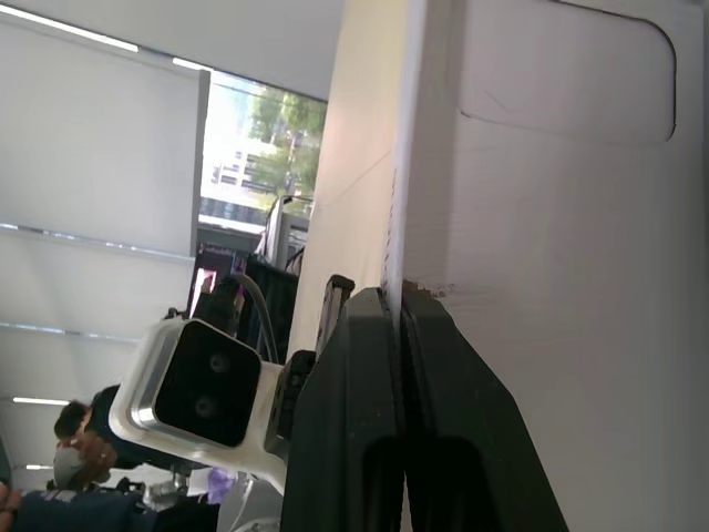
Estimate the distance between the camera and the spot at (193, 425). 0.164 m
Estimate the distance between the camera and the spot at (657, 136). 0.125 m
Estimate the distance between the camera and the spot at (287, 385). 0.188 m
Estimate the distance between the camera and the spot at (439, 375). 0.065 m
